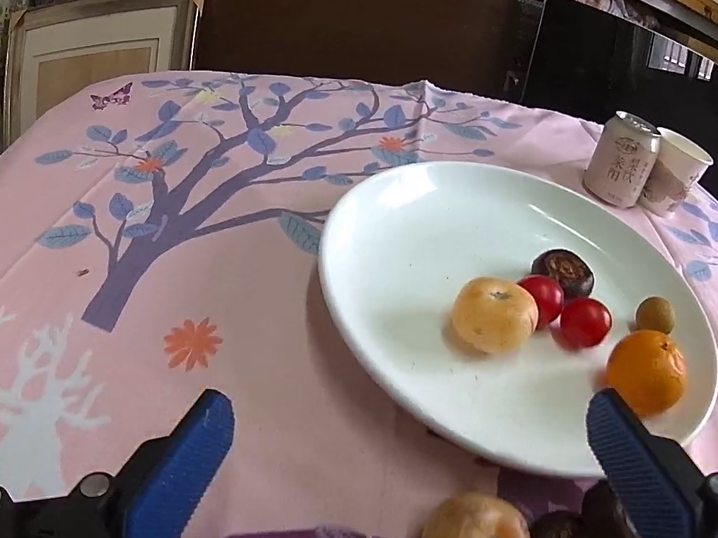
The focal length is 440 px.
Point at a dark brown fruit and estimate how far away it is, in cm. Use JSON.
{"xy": [565, 272], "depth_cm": 26.0}
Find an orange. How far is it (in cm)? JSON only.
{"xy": [646, 370], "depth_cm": 19.0}
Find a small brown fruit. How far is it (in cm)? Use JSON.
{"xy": [654, 313], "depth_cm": 25.3}
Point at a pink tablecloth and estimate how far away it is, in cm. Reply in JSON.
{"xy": [61, 303], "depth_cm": 19.2}
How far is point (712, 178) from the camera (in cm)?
119.1
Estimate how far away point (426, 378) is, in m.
0.205
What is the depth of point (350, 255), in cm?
23.7
